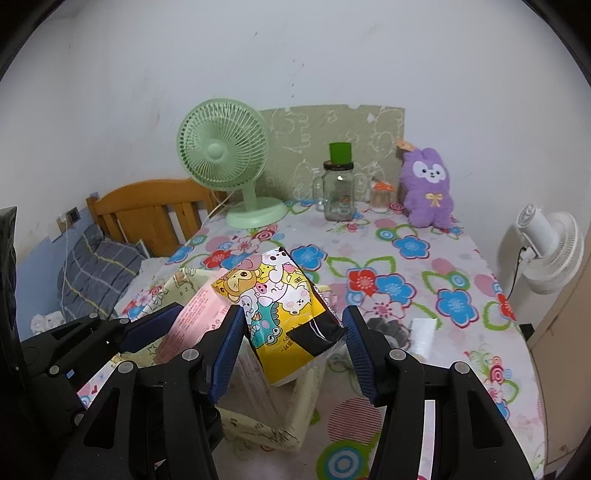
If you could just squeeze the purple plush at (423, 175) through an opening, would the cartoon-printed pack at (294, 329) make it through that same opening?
Yes.
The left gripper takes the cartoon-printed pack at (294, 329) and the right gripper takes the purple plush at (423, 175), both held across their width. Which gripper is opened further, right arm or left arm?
Right arm.
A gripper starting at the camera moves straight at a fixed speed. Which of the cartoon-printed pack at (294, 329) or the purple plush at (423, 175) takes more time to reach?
The purple plush.
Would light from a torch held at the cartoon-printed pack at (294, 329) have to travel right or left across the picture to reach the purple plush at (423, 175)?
Right.
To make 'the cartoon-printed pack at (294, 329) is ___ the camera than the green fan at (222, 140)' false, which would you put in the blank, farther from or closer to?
Farther from.
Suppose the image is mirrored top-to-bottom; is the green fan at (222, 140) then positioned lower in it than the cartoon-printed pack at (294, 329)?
Yes.
